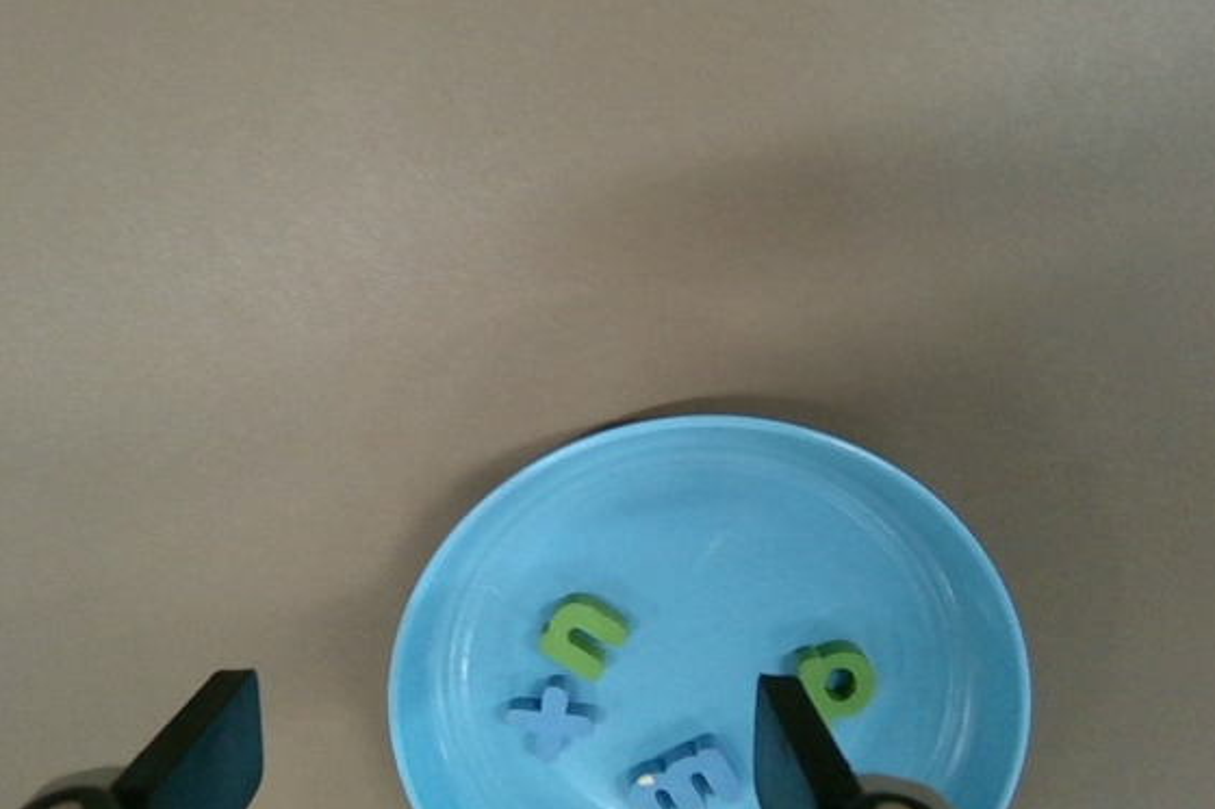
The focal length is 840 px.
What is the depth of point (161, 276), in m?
0.271
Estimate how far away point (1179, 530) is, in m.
0.269
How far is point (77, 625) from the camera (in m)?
0.300
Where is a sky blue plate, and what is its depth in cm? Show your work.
Position in the image: (749, 541)
Endpoints: (395, 747), (999, 577)
Size in pixels = sqrt((999 - 395)^2 + (747 - 577)^2) = 627 px
Physical size ≈ 19.4 cm
Distance from the camera = focal length * physical size / size in pixels = 840 * 19.4 / 627 = 26.0 cm
